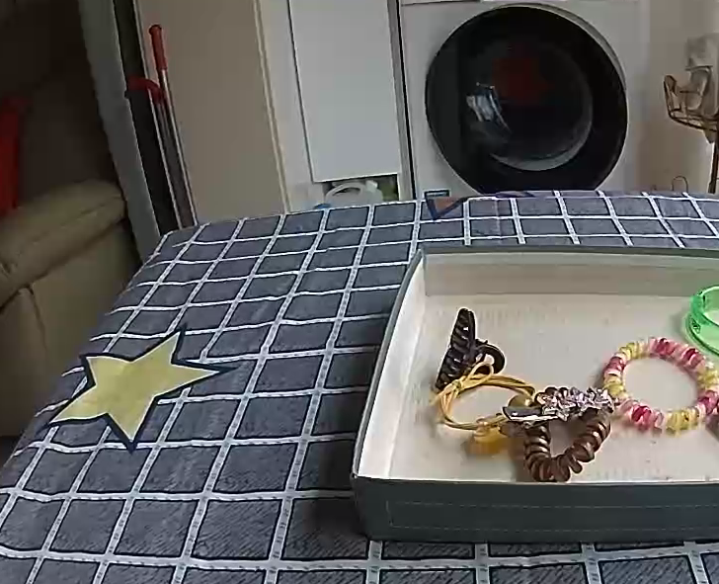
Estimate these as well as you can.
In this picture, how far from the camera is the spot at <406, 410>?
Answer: around 30.4 cm
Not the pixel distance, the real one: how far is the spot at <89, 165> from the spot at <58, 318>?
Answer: around 47.9 cm
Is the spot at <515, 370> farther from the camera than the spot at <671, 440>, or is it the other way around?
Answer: the spot at <515, 370>
